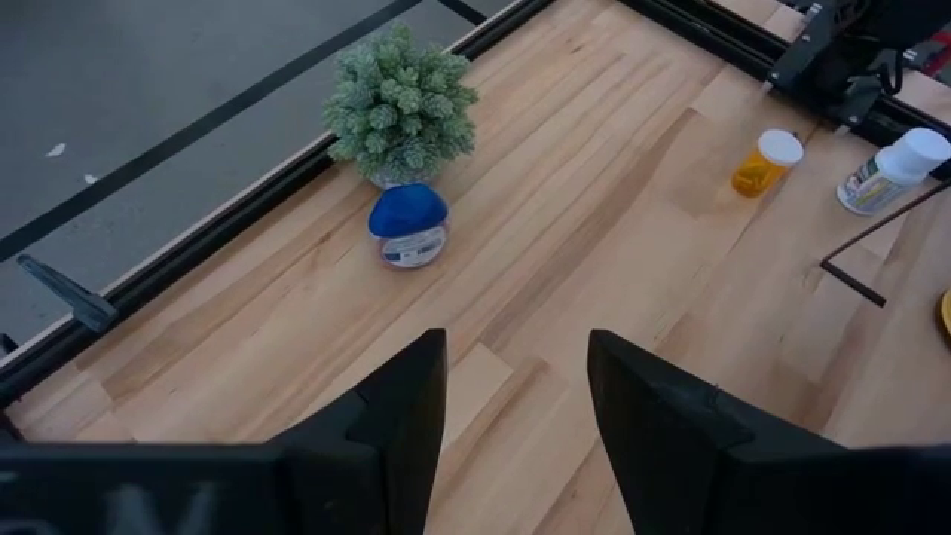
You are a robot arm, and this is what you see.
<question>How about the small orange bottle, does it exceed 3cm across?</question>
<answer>yes</answer>
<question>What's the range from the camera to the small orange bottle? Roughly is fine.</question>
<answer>about 51cm</answer>
